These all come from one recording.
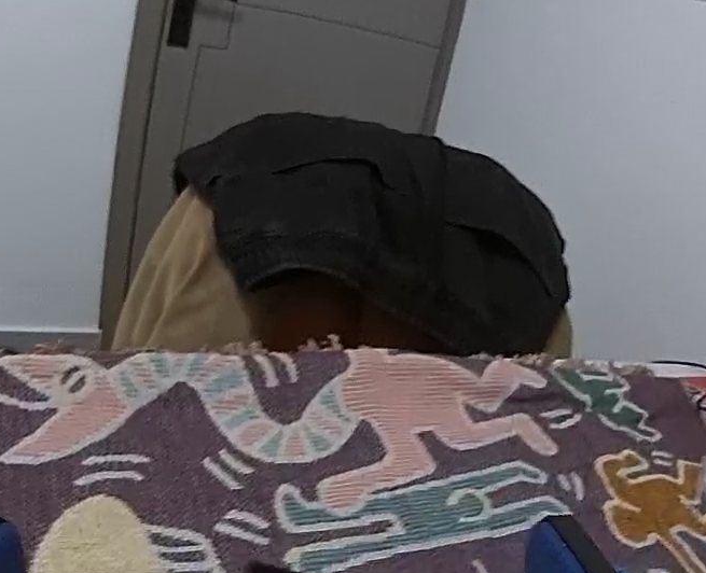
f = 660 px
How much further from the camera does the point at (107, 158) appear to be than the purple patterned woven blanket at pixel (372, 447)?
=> Approx. 110.3 centimetres.
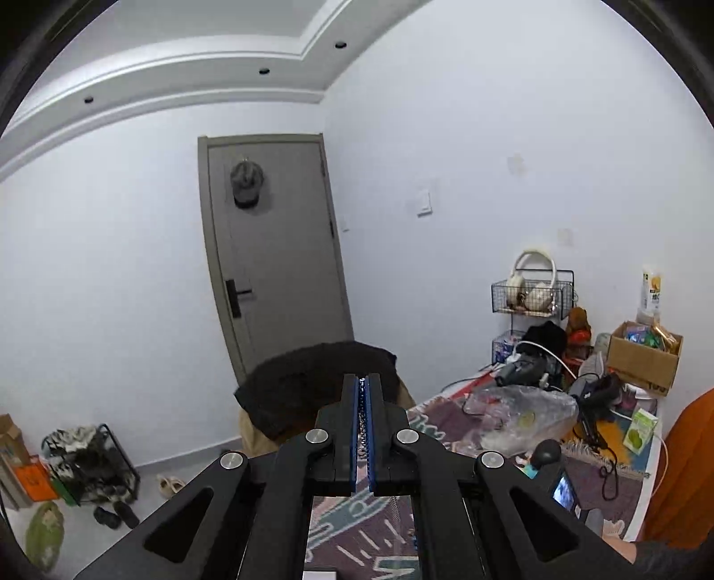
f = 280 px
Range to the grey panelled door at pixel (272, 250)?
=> Approx. 163.9 centimetres.
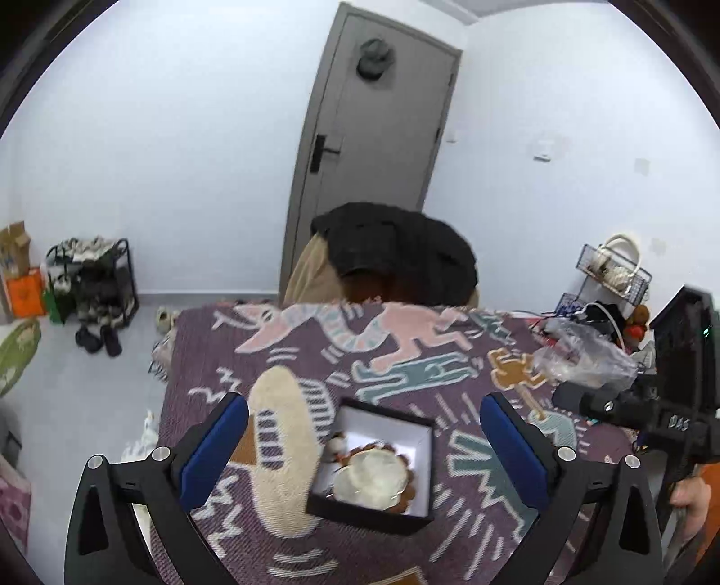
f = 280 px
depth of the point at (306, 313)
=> Approx. 46.5 centimetres.
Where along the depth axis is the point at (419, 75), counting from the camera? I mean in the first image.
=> Approx. 184.5 centimetres.
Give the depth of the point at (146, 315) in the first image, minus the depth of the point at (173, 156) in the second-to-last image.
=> -50.8 centimetres.
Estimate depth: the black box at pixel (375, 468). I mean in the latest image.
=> Approx. 23.3 centimetres.
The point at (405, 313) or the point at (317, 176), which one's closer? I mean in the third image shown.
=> The point at (405, 313).
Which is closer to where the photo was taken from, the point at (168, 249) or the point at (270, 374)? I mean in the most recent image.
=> The point at (270, 374).
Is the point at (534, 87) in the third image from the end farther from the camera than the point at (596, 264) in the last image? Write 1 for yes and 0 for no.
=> 1
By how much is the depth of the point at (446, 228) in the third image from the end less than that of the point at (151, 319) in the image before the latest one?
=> 50.6 centimetres.
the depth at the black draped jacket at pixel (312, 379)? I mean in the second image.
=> Approx. 76.5 centimetres.
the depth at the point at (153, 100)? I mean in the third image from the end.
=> Approx. 155.5 centimetres.
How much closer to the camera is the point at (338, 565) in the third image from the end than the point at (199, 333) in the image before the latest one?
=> 109.7 centimetres.
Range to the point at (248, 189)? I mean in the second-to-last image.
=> Approx. 140.5 centimetres.
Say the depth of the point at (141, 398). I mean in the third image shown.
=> Approx. 93.3 centimetres.
